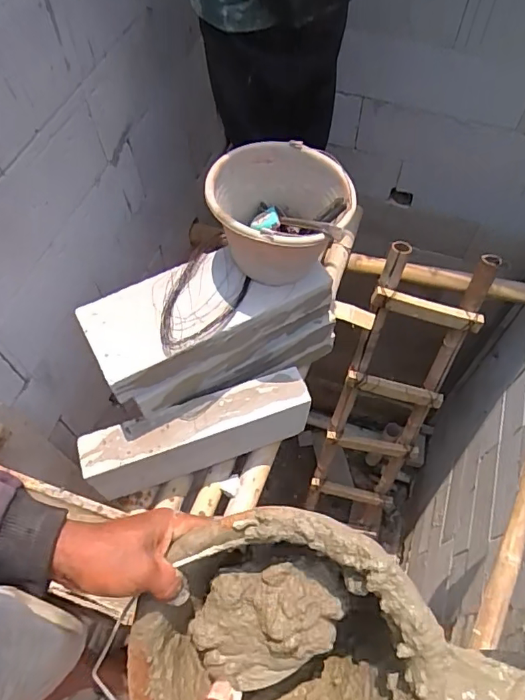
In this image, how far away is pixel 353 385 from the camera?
2151 millimetres

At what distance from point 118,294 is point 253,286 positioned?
300 millimetres

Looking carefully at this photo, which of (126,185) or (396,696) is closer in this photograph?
(396,696)

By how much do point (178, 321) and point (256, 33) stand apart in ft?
2.02

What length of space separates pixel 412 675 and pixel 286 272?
34.13 inches

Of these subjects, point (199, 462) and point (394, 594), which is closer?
point (394, 594)

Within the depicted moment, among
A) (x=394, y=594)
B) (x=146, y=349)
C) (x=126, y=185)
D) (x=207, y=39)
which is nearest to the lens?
(x=394, y=594)

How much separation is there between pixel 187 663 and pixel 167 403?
2.491ft

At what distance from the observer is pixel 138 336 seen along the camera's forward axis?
1090 millimetres

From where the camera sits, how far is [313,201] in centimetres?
115.3

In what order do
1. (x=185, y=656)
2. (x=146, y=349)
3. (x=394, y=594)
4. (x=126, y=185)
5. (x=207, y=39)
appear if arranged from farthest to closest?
(x=126, y=185) → (x=207, y=39) → (x=146, y=349) → (x=185, y=656) → (x=394, y=594)

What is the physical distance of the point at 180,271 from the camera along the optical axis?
1.17 metres

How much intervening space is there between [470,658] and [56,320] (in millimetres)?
1085

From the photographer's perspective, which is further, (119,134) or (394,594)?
(119,134)

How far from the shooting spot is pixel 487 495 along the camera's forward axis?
199.2cm

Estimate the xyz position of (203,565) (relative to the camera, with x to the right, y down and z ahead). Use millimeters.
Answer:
(-52, 193, 465)

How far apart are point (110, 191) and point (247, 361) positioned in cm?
56.7

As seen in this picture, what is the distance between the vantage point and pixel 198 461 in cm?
131.1

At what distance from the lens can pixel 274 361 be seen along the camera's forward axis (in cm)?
135.4

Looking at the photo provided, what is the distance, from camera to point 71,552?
39.0cm

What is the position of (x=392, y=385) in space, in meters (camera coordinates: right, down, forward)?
(0.534, 0.144, 2.094)

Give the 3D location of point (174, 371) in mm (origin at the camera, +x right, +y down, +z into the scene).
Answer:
(-189, 45, 1114)

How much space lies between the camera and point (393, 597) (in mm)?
383
